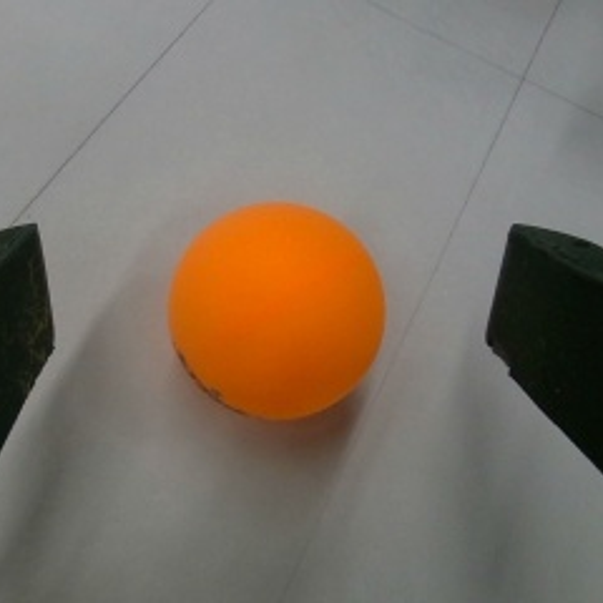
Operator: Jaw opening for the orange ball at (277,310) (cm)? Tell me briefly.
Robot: A grasp on the orange ball at (277,310) requires a jaw opening of about 3.8 cm.
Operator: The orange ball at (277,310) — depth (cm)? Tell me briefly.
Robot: From where the picture was taken, the orange ball at (277,310) is about 8.5 cm away.
